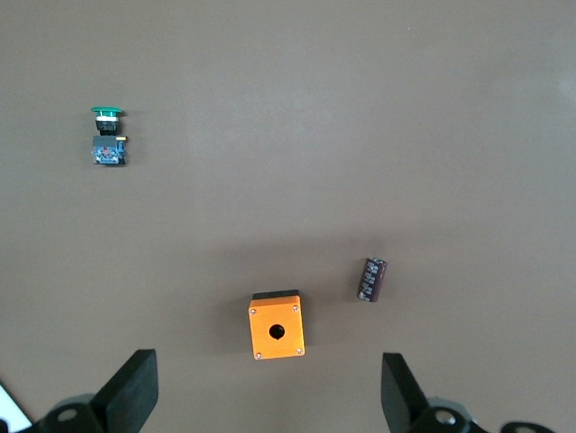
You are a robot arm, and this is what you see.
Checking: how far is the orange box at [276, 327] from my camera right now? 54.6 cm.
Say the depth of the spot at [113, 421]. 11.5 cm.
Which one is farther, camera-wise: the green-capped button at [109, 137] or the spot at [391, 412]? The green-capped button at [109, 137].
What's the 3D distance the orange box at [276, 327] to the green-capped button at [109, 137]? 35.4 cm.
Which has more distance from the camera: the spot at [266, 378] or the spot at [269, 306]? The spot at [266, 378].
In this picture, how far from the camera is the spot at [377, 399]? 62.0 cm.
